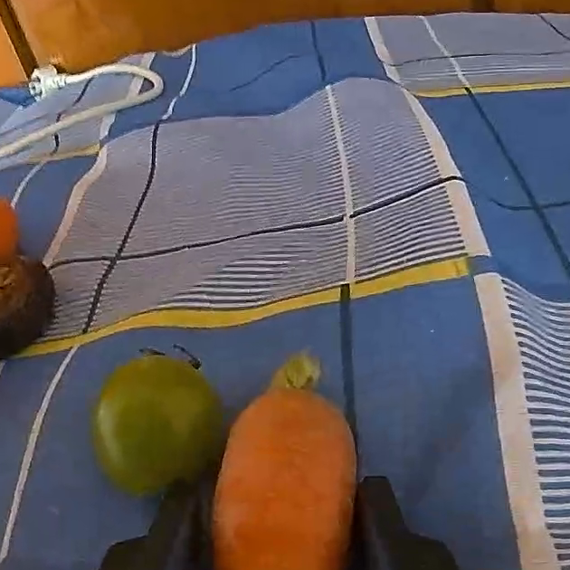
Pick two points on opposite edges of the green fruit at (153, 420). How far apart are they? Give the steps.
Physical span ≈ 3.1 cm
Opposite edges: (93, 440), (219, 400)
Apparent span = sqrt((219 - 93)^2 + (440 - 400)^2) = 132 px
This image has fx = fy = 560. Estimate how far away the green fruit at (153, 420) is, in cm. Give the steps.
Depth = focal length * physical span / apparent span = 560 * 3.1 / 132 = 13.2 cm
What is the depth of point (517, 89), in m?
0.244
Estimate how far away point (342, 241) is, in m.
0.185
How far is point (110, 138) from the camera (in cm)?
28.6
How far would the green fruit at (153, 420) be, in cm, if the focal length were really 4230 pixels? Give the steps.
Depth = focal length * physical span / apparent span = 4230 * 3.1 / 132 = 99.3 cm
